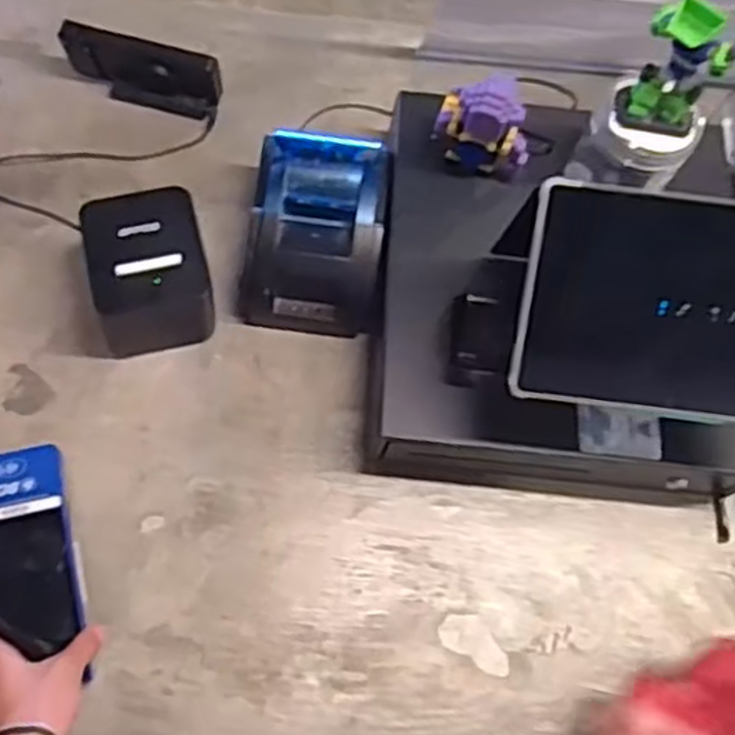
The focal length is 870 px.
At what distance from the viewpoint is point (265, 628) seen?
0.753 meters

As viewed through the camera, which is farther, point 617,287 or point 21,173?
point 21,173

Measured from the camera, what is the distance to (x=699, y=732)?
66.2cm

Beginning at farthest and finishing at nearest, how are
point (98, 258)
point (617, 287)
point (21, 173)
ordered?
point (21, 173)
point (98, 258)
point (617, 287)

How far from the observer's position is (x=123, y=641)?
0.742 m

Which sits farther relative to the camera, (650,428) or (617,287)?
(650,428)

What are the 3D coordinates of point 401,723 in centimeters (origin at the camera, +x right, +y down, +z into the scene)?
(2.7, 29.8, 73.9)

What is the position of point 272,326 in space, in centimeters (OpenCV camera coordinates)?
(-9.3, -4.0, 83.4)

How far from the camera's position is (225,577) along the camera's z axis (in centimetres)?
76.4

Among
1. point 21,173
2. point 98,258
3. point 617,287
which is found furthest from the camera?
point 21,173

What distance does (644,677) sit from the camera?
71.9 centimetres

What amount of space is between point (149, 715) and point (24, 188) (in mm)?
532

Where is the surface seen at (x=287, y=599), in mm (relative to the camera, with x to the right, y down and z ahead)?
(-72, 204, 767)

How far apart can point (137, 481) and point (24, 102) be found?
444 mm

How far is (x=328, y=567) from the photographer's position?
0.781 m

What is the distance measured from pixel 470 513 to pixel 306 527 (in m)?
0.152

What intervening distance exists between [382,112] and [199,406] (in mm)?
402

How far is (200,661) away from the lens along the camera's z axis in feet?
2.411

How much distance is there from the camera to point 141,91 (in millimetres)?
911

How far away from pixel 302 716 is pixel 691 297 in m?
0.456

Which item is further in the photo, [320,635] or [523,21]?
[523,21]

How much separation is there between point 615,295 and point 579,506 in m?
0.253

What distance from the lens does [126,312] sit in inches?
29.81
